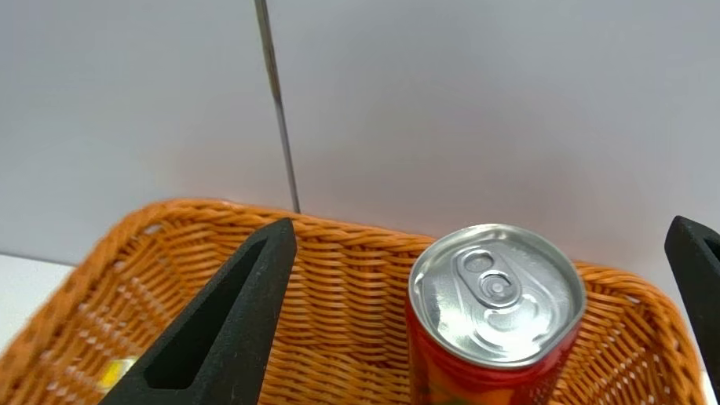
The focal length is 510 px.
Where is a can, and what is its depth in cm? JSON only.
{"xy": [495, 290], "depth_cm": 16.8}
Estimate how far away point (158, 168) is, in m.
0.278
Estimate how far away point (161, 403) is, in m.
0.070
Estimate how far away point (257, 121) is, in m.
0.244
